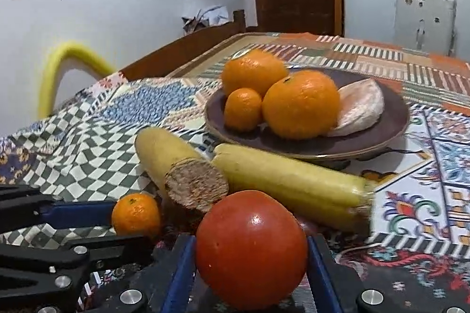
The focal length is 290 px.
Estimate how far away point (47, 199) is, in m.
0.159
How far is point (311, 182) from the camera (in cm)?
16.2
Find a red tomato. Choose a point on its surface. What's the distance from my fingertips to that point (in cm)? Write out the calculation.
Where the fingertips would meet: at (250, 252), depth: about 12.9 cm
Red tomato: at (250, 240), depth: about 10.4 cm
Forward = object depth - fingertip depth = 10.4 - 12.9 = -2.5 cm
Right of the fingertips: about 0.0 cm
Down from the fingertips: about -1.2 cm
Straight-line distance = sqrt(forward^2 + right^2 + down^2) = sqrt((-2.5)^2 + 0.0^2 + (-1.2)^2) = 2.8 cm
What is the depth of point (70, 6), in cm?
104.3
